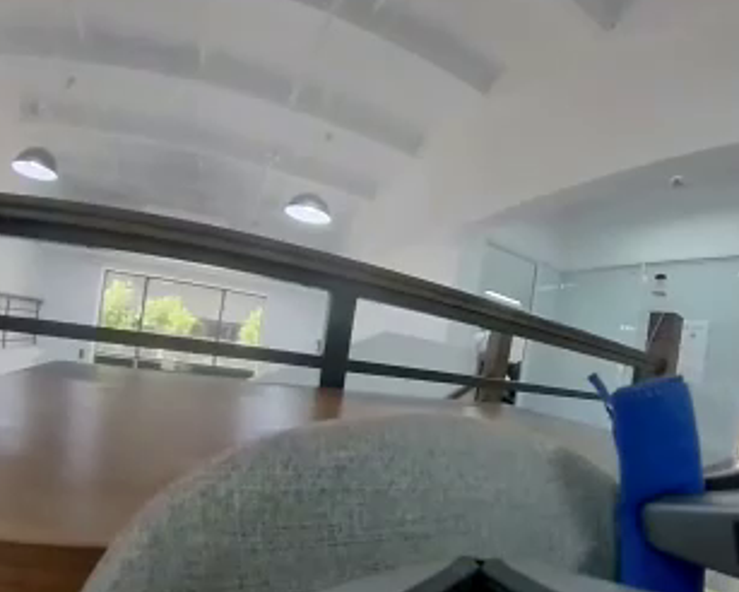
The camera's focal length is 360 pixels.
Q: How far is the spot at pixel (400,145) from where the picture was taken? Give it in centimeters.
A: 460.7 centimeters, roughly.
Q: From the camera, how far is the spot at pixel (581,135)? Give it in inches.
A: Somewhere near 87.4 inches.
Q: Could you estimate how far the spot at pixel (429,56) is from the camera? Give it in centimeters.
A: I'd say 326.4 centimeters.
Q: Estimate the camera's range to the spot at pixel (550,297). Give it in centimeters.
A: It's 442.6 centimeters away.
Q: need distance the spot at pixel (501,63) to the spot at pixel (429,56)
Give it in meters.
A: roughly 0.678 meters
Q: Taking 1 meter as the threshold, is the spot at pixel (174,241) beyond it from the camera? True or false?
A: False.
